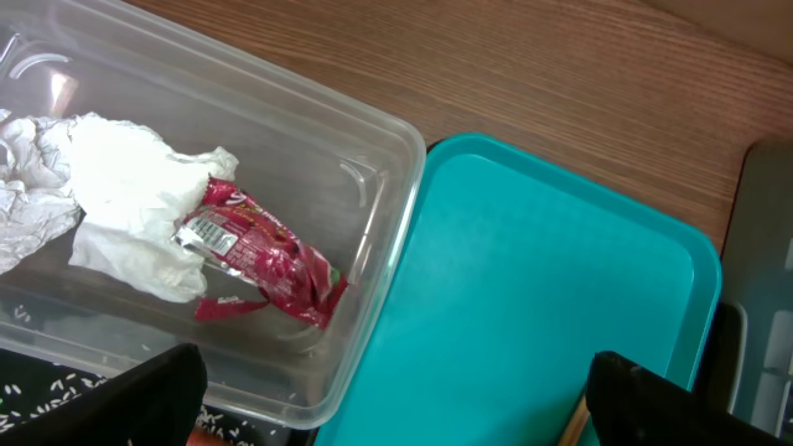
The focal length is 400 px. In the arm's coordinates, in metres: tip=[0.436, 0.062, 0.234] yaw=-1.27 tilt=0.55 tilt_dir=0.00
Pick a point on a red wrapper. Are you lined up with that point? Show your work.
Red wrapper: at (236, 229)
Where the gripper would land: (345, 285)
Gap right in the image ≈ -0.071 m
Gap up in the image ≈ 0.040 m
Image right, in the arm's axes = (cos(yaw), sin(yaw)) = (cos(-1.27), sin(-1.27)) = (0.296, -0.955)
Image up, in the arm's axes = (-sin(yaw), cos(yaw)) = (0.955, 0.296)
Move = gap right × image right + gap up × image up = -0.071 × (0.296, -0.955) + 0.040 × (0.955, 0.296) = (0.017, 0.080) m
Target = tip + move = (0.436, 0.062) + (0.017, 0.080) = (0.453, 0.142) m
Distance to move = √(0.017² + 0.080²) = 0.082 m
Lined up (within 0.02 m)? 0.082 ≥ 0.02, so no
